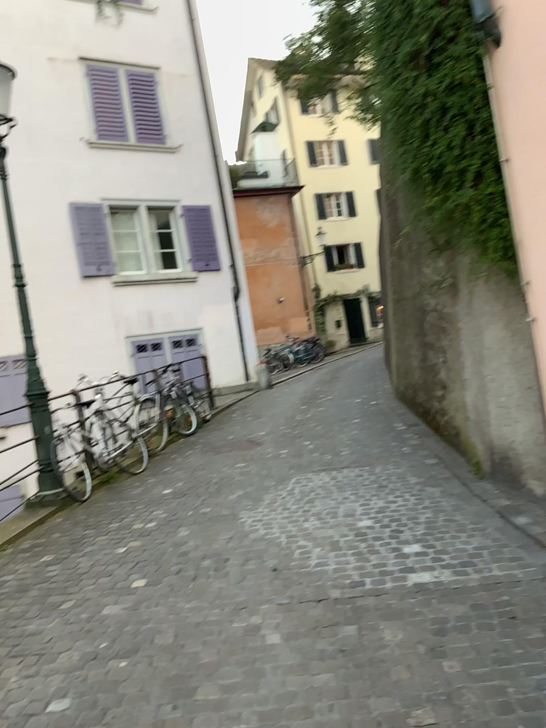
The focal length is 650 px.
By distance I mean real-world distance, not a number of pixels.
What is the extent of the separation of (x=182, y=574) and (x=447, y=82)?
352 cm

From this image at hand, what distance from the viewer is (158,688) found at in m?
2.71

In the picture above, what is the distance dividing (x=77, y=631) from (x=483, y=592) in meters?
2.06

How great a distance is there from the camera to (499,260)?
4.22 m

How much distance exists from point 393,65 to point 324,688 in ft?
12.6

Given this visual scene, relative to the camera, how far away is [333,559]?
3.83 meters

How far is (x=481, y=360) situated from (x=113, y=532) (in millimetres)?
3038

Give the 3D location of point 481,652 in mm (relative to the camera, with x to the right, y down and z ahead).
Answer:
(857, 1189, 2670)

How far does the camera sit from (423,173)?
455cm

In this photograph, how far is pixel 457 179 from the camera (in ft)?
14.4

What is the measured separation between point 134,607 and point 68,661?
21.3 inches

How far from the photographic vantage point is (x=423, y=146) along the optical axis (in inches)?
175

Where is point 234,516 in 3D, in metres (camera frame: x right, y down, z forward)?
(-0.29, 1.15, 4.86)

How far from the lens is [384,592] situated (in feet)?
10.9

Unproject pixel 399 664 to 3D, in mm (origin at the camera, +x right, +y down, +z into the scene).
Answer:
(519, 1232, 2655)

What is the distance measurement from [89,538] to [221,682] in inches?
96.0

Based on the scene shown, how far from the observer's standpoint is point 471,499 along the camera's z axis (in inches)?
178

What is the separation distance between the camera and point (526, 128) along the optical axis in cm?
376
